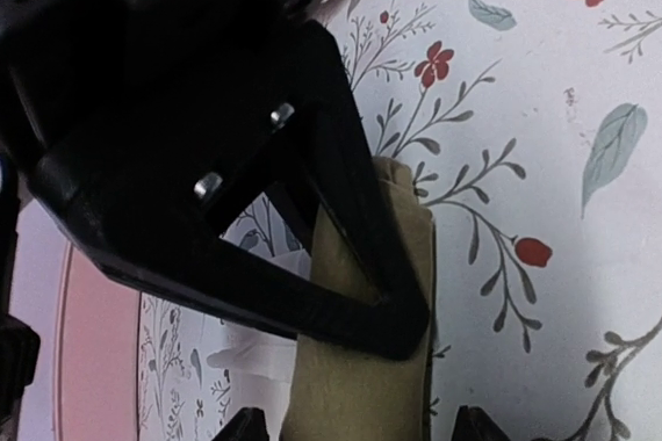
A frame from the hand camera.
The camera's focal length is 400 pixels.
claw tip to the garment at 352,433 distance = 0.01 metres.
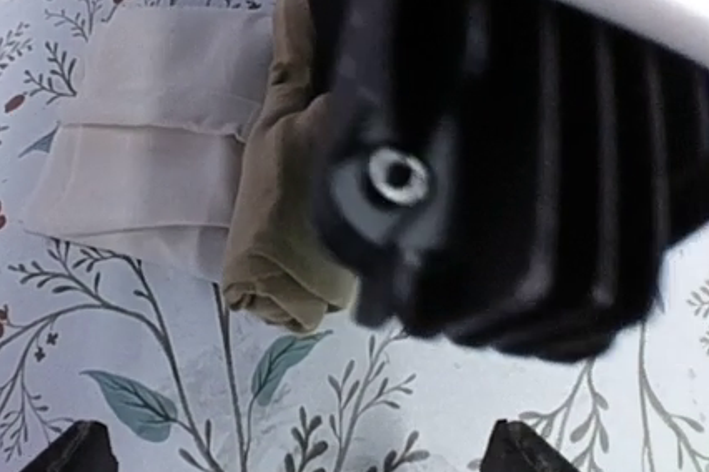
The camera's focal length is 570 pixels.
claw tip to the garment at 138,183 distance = 0.11 metres.
